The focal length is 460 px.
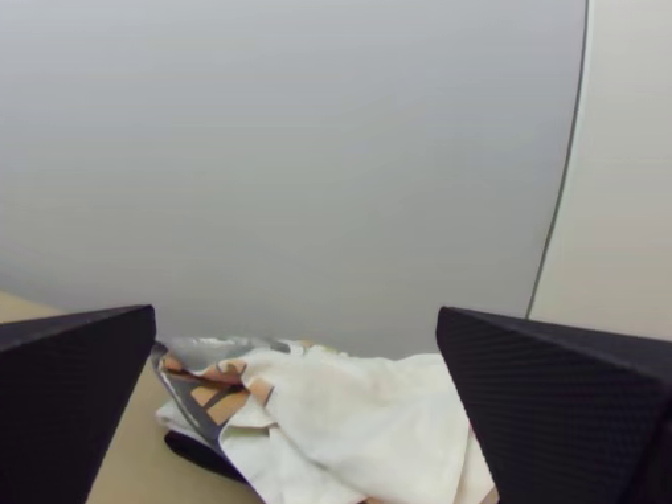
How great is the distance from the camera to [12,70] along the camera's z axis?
1.597ft

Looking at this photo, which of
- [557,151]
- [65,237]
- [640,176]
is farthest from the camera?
[557,151]

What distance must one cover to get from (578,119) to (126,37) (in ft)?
2.503

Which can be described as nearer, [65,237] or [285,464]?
[285,464]

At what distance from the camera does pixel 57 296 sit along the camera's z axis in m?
0.576

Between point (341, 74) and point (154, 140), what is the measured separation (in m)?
0.279

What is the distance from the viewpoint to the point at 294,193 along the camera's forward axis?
632 mm

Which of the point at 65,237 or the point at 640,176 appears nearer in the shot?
the point at 65,237

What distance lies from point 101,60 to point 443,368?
1.863 feet

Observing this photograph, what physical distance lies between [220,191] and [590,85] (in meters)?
0.671

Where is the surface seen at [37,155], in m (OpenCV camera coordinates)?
(-0.417, -0.127, 0.527)

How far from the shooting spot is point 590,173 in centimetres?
71.1

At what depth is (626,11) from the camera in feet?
2.047

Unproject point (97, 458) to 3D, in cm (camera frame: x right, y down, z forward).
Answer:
(-4.6, 4.3, 7.5)

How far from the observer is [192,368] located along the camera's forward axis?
0.355 metres

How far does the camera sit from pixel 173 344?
371mm

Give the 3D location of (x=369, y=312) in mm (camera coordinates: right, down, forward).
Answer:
(53, 95, 701)

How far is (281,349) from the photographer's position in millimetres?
419

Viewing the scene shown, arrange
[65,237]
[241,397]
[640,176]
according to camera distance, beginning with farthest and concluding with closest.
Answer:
1. [640,176]
2. [65,237]
3. [241,397]

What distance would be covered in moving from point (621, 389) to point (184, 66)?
619 millimetres

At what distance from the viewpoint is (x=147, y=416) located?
387 mm

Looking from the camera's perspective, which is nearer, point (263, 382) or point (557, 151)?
point (263, 382)

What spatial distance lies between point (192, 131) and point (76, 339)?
21.98 inches
